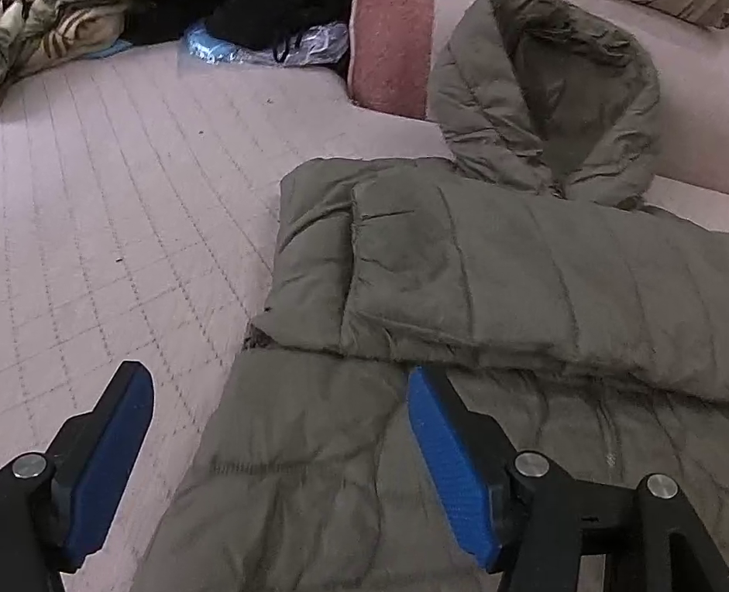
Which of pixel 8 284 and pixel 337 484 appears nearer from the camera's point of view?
pixel 337 484

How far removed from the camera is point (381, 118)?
0.574m

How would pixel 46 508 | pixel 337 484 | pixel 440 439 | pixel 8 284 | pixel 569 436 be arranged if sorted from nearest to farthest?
pixel 46 508
pixel 440 439
pixel 337 484
pixel 569 436
pixel 8 284

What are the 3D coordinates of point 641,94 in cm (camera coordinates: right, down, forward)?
(32.3, -21.0, 43.5)

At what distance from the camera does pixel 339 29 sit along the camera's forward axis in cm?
60.2

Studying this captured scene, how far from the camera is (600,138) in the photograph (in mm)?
515

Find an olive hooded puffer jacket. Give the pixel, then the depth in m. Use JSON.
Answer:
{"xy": [517, 316], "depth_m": 0.284}

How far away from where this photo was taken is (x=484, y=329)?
0.279m

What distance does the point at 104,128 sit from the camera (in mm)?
468

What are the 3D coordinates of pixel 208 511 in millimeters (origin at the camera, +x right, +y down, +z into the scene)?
(-73, 109, 211)

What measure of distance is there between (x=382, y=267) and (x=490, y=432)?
202 mm

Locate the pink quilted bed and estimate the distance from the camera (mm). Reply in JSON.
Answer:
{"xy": [68, 231], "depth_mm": 365}

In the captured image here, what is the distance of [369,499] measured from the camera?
239mm

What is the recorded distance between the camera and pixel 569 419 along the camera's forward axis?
11.39 inches

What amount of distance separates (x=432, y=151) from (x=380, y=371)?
336 mm

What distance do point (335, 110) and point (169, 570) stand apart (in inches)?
20.75

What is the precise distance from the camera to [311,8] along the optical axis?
59.5 centimetres

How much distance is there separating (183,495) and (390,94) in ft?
1.778
